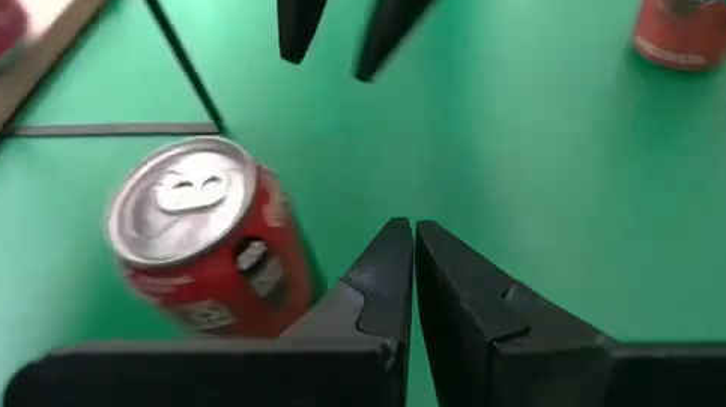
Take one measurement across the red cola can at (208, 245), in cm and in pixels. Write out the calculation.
Actual span ≈ 5.8 cm
Opposite edges: (126, 276), (291, 214)
Span in the image = √((291 − 126)² + (276 − 214)²) = 176 px
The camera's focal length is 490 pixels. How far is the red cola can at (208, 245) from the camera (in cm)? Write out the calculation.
Distance = focal length × actual span ÷ span in the image = 490 × 5.8 ÷ 176 = 16.1 cm
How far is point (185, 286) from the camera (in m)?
0.158
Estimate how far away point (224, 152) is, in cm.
17.9
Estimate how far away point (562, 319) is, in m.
0.063
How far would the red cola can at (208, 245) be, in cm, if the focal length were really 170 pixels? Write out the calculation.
Distance = focal length × actual span ÷ span in the image = 170 × 5.8 ÷ 176 = 5.6 cm
